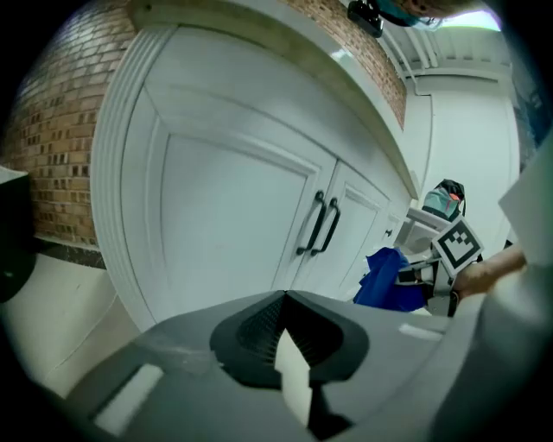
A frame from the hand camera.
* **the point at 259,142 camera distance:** 14.1 cm
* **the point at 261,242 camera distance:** 20.7 cm
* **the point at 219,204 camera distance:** 15.5 cm
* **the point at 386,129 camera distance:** 17.4 cm
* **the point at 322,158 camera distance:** 19.0 cm
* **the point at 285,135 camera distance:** 15.1 cm
